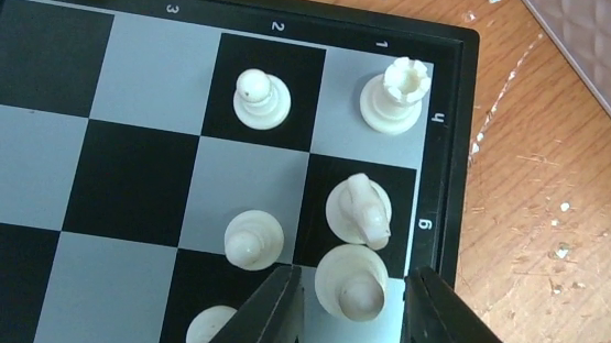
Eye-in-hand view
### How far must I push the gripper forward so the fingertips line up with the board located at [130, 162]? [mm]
Close to 34 mm.

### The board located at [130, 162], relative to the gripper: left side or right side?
Left, no doubt.

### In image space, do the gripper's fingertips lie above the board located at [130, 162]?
No.

